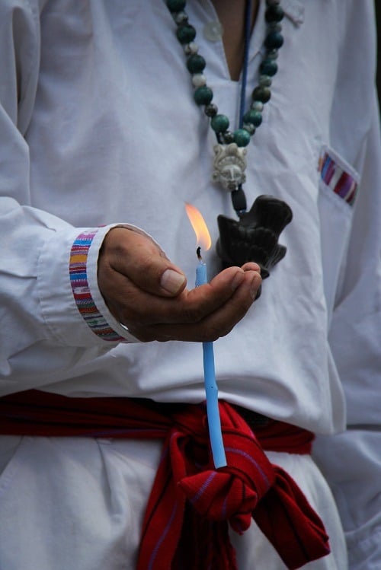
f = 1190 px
more distant of the embroidered cuff / pixel (45, 170): pixel (45, 170)
the embroidered pocket patch distance from lens (m): 1.191
sensor-to-dark stone pendant distance (m): 0.950
the embroidered cuff at pixel (86, 294) to the embroidered pocket patch at pixel (338, 175) straight line (m): 0.455
distance from camera to pixel (220, 320) (m): 0.755
measured distance pixel (45, 170) to the dark stone pendant at pixel (254, 234) (m): 0.174
spatial distance pixel (102, 338) to pixel (220, 320) (m): 0.106
pixel (130, 488) camera depth (m): 0.919
